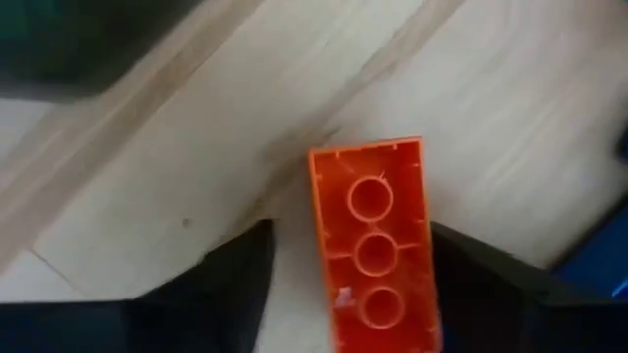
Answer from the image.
Q1. How much space is there between your fingertips and the orange block seen at 373,243 in millimetres? Leave out the unit.
A1. 30

